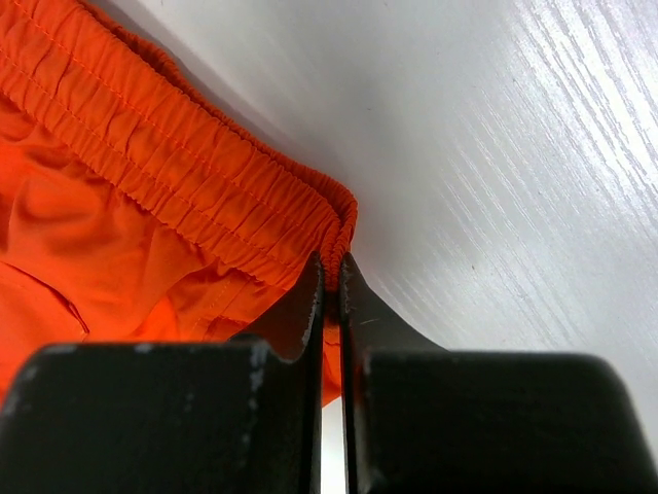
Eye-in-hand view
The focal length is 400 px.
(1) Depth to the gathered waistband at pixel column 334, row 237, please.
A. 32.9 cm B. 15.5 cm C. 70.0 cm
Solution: B. 15.5 cm
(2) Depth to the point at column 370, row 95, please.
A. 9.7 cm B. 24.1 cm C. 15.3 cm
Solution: C. 15.3 cm
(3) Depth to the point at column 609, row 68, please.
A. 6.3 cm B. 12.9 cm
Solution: B. 12.9 cm
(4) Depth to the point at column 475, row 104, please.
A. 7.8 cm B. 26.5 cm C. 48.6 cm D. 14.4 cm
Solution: D. 14.4 cm
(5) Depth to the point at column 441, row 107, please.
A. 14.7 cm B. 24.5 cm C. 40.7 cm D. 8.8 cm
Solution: A. 14.7 cm
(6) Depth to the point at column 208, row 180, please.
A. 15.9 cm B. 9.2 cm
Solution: A. 15.9 cm
